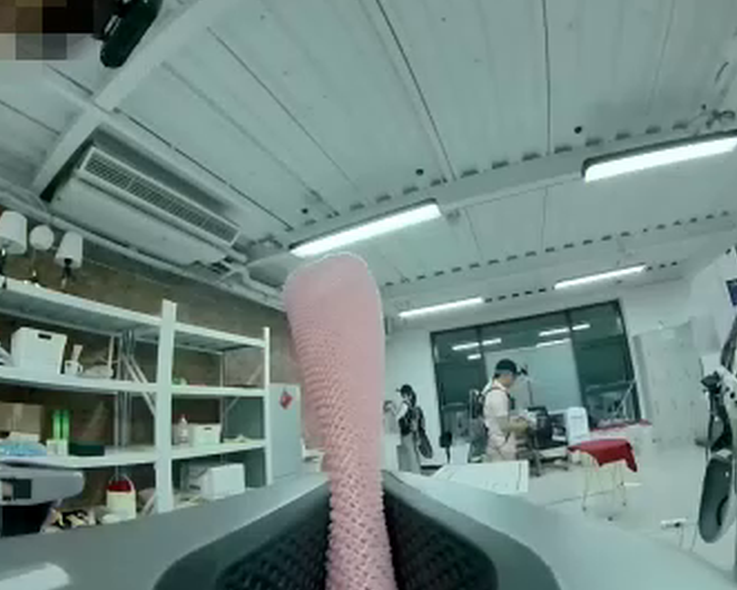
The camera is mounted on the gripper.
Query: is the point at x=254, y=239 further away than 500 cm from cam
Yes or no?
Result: No
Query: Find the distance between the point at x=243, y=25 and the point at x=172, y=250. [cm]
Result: About 187 cm, straight-line.
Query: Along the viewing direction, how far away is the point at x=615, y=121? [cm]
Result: Looks like 188 cm.
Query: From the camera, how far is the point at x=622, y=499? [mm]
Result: Approximately 2496 mm.
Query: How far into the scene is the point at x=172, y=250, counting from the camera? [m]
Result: Looks like 2.55 m.
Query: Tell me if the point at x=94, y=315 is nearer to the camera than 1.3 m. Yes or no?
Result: No
